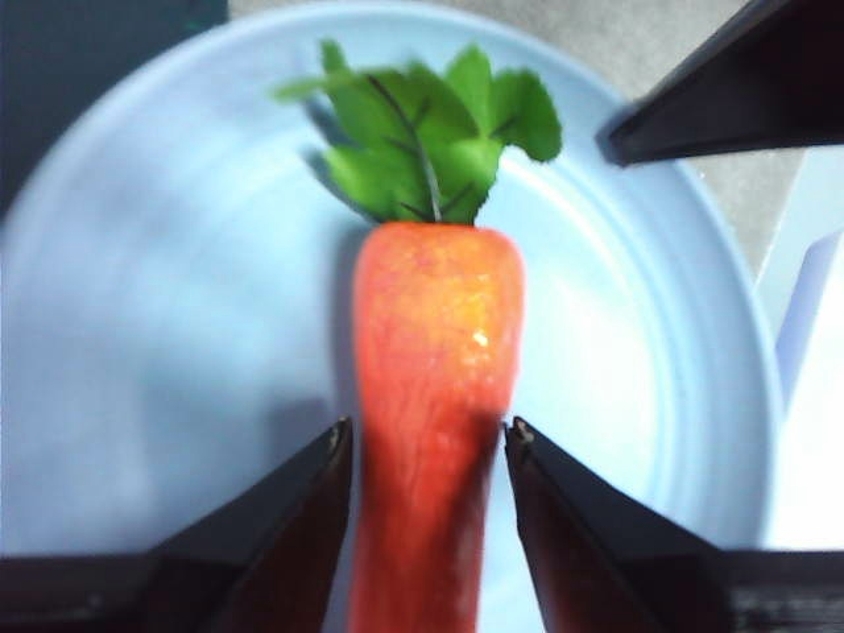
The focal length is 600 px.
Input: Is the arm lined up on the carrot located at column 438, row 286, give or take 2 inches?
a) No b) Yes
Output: b
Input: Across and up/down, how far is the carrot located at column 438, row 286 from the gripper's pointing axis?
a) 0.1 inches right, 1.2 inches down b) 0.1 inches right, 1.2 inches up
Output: b
